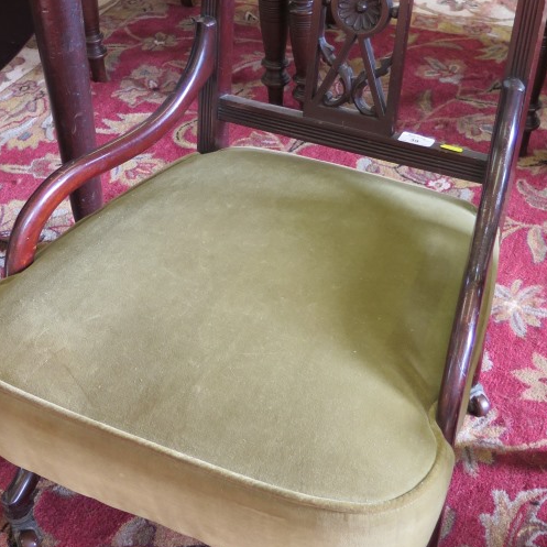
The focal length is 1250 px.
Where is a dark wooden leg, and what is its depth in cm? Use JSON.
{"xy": [58, 22], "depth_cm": 144.1}
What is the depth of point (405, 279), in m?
1.25
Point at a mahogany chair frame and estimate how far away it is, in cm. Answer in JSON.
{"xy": [362, 25], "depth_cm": 132.9}
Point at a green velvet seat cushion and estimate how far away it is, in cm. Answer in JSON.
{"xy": [238, 360], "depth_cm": 114.4}
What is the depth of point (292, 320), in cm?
118.4
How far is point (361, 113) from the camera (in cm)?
136.0
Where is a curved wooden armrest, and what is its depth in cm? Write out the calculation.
Pixel: (481, 256)
Edges: (445, 438), (518, 80)
Span in pixels = sqrt((518 - 445)**2 + (438 - 80)**2) = 365 px
Physical span ~ 34.3 cm
Distance = focal length * physical span / span in pixels = 1250 * 34.3 / 365 = 117.5 cm
